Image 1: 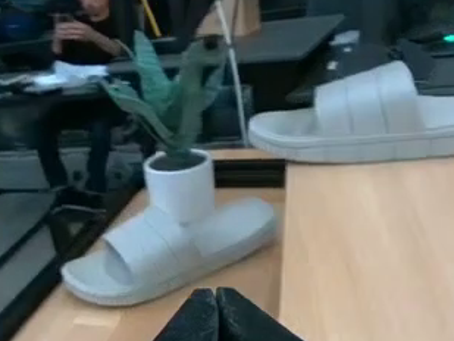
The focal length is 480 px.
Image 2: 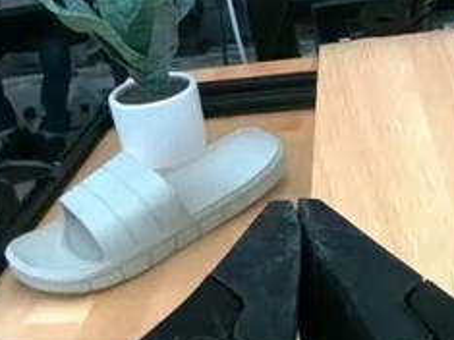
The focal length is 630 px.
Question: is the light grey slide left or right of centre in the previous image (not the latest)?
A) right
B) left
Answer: A

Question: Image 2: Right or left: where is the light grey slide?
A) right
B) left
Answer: B

